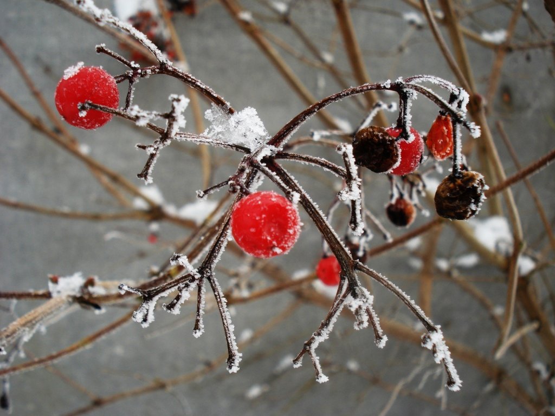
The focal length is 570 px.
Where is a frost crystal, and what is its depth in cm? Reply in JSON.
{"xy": [236, 127], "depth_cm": 8.1}
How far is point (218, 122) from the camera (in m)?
0.083
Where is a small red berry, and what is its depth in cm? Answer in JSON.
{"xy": [265, 224], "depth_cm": 7.4}
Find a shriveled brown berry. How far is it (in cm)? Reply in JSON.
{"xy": [460, 195], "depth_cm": 7.7}
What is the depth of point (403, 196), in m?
0.103
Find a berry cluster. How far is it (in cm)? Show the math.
Position in the image: (275, 209)
Edges: (59, 110), (468, 216)
Apparent size = √((468 − 59)² + (216 − 110)²) = 423 px
Real size ≈ 5.8 cm
Depth = focal length × real size / apparent size = 570 × 5.8 / 423 = 7.8 cm
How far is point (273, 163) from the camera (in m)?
0.078
